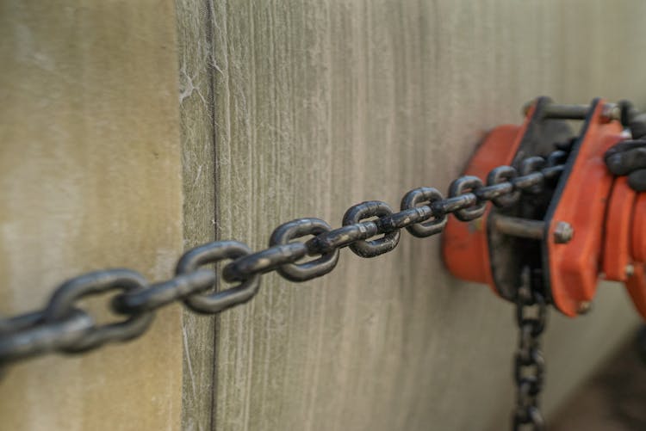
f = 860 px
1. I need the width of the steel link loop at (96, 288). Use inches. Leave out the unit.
1.1
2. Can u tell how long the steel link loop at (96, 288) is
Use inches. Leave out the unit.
1.6
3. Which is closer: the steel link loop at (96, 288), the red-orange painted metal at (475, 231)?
steel link loop
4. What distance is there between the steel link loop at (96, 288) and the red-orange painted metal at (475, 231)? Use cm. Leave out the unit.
28.5
